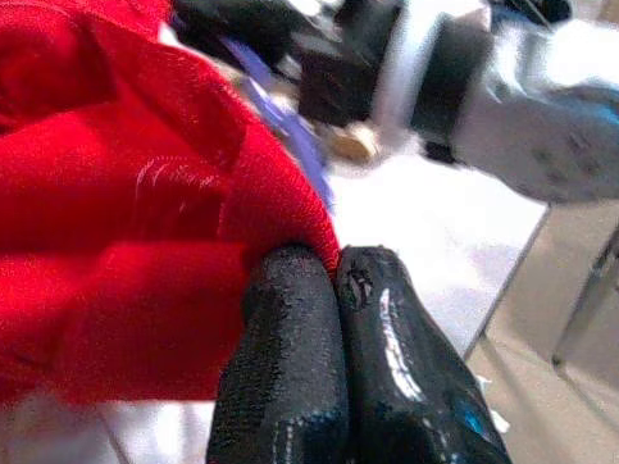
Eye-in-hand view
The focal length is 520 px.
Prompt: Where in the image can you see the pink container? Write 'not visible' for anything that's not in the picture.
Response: not visible

